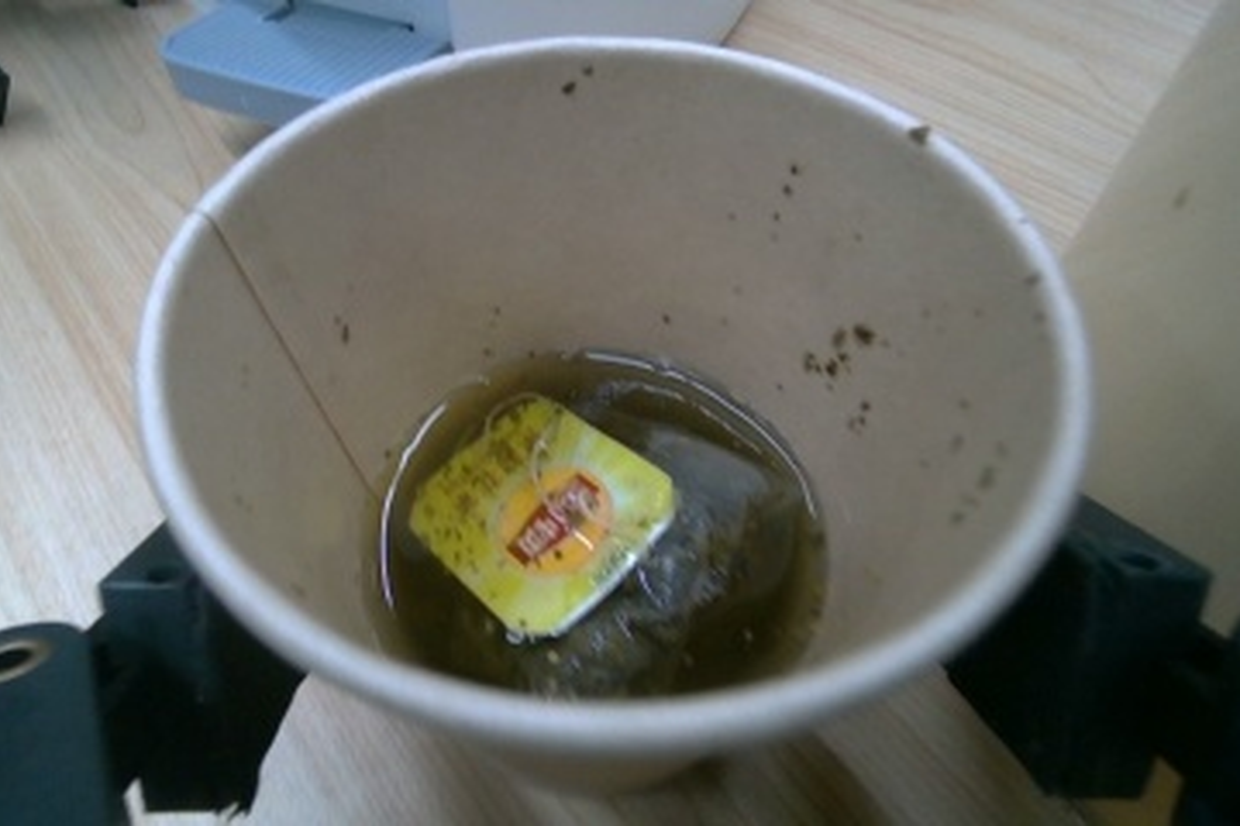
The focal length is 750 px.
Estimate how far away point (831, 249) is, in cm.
7.6
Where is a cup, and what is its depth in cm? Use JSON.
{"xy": [666, 201], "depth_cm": 8.3}
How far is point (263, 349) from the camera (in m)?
0.070
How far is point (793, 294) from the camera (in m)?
0.082
